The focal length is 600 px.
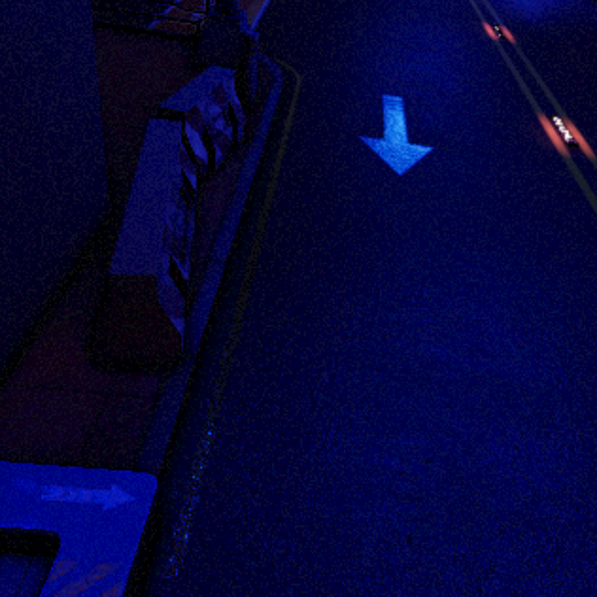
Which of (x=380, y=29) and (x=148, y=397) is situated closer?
(x=148, y=397)

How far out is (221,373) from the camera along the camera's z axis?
5107 millimetres

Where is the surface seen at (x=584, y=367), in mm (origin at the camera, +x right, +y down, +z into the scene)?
(2708, 643, 5452)

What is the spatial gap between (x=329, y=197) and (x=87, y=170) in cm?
288

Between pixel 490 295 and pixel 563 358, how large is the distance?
39.6 inches

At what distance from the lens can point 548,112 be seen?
34.5 ft

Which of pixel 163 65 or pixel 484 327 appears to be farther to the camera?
pixel 163 65

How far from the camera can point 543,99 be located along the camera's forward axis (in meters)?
11.0

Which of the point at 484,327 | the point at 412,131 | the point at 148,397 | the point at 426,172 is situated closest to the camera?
the point at 148,397

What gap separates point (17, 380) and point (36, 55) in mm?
2268

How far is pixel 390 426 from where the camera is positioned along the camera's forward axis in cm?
481

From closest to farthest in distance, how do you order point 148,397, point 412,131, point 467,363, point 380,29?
point 148,397
point 467,363
point 412,131
point 380,29

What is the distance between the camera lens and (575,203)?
790 centimetres

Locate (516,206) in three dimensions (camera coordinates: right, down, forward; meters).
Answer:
(2.93, -1.23, 7.66)

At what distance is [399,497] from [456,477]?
48 cm

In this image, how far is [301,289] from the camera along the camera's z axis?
19.6 ft

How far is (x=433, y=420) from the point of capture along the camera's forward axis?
4874 mm

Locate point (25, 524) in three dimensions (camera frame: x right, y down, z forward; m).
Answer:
(-1.42, 1.18, 3.62)

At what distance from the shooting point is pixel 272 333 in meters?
5.49

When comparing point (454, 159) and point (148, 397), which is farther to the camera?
point (454, 159)

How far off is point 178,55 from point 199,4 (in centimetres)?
393

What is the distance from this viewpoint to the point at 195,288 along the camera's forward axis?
5.58 meters

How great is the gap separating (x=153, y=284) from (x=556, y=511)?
10.8 ft
